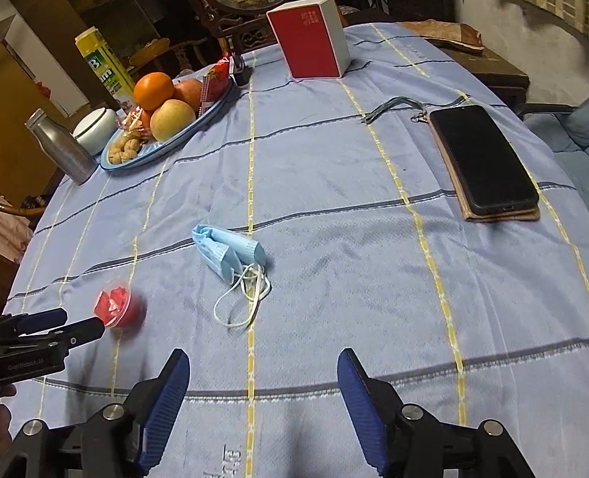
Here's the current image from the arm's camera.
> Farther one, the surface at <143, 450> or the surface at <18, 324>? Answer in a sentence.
Between the surface at <143, 450> and the surface at <18, 324>, the object deeper in the scene is the surface at <18, 324>.
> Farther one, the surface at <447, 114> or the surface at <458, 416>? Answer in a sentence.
Between the surface at <447, 114> and the surface at <458, 416>, the object deeper in the scene is the surface at <447, 114>.
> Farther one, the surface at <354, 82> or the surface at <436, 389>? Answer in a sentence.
Between the surface at <354, 82> and the surface at <436, 389>, the object deeper in the scene is the surface at <354, 82>.
